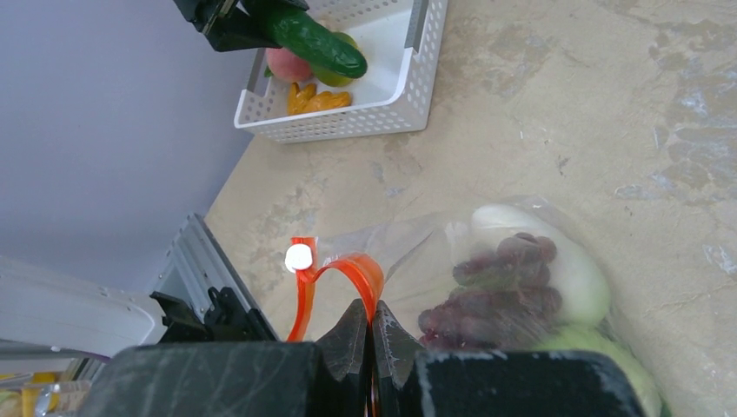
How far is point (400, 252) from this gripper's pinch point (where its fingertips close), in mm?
292

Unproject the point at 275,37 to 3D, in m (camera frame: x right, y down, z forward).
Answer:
(-0.107, -0.187, 0.401)

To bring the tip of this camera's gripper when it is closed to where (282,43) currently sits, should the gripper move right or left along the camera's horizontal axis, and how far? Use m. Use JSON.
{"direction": "left", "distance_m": 0.099}

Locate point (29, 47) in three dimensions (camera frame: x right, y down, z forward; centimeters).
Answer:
(-42.3, -20.3, 45.7)

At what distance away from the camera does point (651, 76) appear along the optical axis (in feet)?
1.10

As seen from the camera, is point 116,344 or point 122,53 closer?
point 116,344

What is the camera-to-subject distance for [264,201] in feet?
1.98

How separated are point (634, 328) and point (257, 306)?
0.46 metres

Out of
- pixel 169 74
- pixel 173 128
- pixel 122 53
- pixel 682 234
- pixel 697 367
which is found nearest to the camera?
pixel 697 367

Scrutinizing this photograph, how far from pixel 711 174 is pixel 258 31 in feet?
1.42

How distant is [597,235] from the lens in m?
0.33

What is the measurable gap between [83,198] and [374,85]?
48.2cm

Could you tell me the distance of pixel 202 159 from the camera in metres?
0.67

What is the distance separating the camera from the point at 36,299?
12.34 inches

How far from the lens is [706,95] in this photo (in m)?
0.31

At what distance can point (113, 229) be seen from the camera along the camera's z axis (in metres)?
0.63

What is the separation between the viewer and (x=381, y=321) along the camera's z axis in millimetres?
110

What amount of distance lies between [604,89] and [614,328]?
21.9cm

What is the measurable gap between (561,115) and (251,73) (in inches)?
17.21

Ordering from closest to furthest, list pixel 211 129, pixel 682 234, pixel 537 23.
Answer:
pixel 682 234 < pixel 537 23 < pixel 211 129

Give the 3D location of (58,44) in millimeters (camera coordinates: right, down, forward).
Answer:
(-400, -213, 472)

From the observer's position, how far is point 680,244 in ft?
0.96

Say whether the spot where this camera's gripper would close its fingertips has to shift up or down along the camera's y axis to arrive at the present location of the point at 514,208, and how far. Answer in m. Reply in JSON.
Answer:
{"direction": "up", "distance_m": 0.041}

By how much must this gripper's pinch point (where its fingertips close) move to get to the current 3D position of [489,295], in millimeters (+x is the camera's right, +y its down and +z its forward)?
(106, 39, 194)

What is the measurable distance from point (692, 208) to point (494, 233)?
6.11 inches

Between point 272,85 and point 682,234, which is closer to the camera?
point 682,234

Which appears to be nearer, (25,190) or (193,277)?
(25,190)
